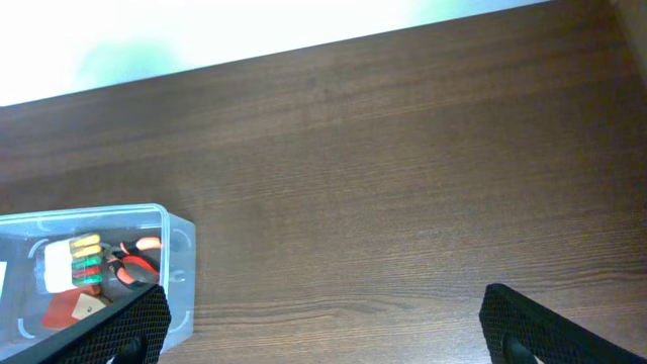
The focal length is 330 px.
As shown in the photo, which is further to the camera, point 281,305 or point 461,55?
point 461,55

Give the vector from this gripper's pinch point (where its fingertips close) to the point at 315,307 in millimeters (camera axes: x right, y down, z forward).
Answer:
(-6, 137, 349)

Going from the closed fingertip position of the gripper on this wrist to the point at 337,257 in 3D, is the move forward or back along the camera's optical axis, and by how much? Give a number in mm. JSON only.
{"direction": "forward", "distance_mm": 362}

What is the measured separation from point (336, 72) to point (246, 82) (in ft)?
0.495

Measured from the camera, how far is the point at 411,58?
51.9 centimetres

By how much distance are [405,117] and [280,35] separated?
0.237 metres

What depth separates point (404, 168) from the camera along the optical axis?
477 mm

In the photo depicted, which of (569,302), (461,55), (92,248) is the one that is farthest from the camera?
(461,55)

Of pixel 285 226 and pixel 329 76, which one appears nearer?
pixel 285 226

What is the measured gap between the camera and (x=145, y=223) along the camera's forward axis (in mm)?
475

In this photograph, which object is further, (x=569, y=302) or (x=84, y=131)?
(x=84, y=131)

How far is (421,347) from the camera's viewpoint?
0.416 metres

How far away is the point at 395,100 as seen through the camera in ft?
1.656

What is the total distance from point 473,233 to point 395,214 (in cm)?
10.6

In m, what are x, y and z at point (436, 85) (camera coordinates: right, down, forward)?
(0.178, -0.147, 0.503)

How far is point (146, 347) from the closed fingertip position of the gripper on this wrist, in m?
0.047

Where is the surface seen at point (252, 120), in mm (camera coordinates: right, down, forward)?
(-110, -97, 528)

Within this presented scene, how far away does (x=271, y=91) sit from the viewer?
1.761ft

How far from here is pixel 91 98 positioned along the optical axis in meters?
0.580

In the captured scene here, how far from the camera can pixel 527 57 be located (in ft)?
1.628

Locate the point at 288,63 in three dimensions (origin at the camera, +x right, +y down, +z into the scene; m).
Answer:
(-0.053, -0.196, 0.546)

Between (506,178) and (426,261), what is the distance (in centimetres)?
16.3

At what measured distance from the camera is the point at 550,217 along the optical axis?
435mm

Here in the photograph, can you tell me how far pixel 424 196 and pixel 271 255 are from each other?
232mm

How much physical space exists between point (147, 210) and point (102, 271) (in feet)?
0.510

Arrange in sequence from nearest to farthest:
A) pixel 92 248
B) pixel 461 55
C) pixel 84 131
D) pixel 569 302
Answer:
1. pixel 569 302
2. pixel 92 248
3. pixel 461 55
4. pixel 84 131

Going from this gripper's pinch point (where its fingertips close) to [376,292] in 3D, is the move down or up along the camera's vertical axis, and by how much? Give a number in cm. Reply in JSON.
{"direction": "down", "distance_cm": 11.5}
